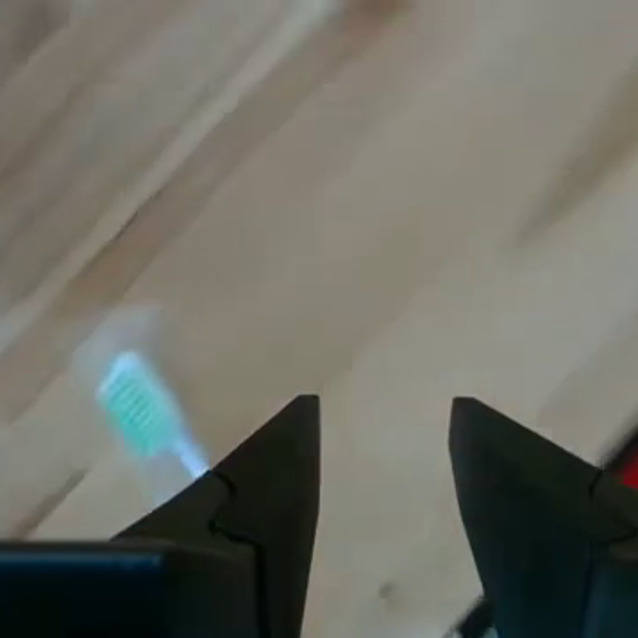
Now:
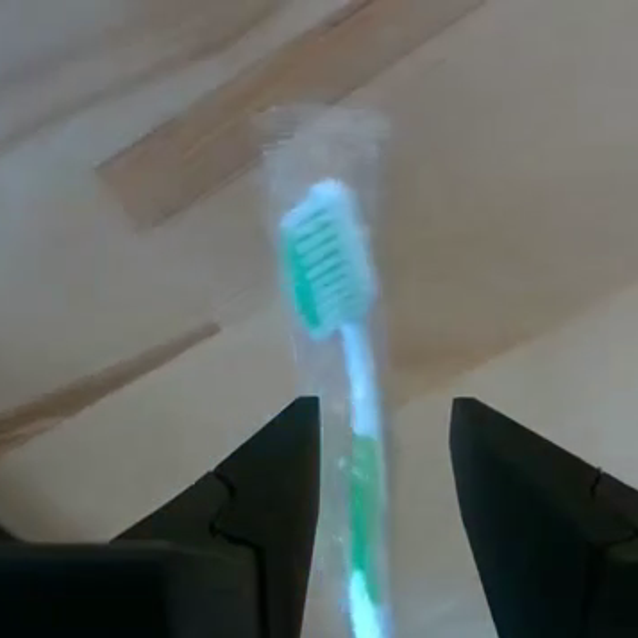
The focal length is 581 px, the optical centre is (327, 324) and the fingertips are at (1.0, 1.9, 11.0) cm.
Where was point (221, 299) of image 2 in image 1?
[77, 454]
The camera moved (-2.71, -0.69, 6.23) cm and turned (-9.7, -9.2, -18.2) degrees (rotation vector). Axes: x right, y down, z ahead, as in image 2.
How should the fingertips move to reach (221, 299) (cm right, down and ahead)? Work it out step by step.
Same point in image 1: (77, 454)
Lens distortion: small
Corrected for the turn = (77, 454) rotated by (9.7, 9.2, 18.2) degrees = (172, 286)
Parallax in x = 172 - 221 = -49 px
Pixels from centre = 172 - 327 = -155 px
Depth = (focal length × move right - pixels from centre × move ahead) / parallax = (581 × (-2.71) - (-155) × 6.23) / (-49) = (-1574.51 - (-965.65)) / (-49) = -608.86 / (-49) = 12.4 cm
Right of the camera = (x - centre x) × depth / focal length = (221 - 327) × 12.4 / 581 = -2.3 cm
Down from the camera = (y - centre y) × depth / focal length = (299 - 324) × 12.4 / 581 = -0.5 cm
From the fingertips = (right, down, depth) - fingertips = (-2.3, -0.5, 12.4) - (1.0, 1.9, 11.0) = (-3.3, -2.4, 1.4) cm
Is that point where the fingertips would close? no
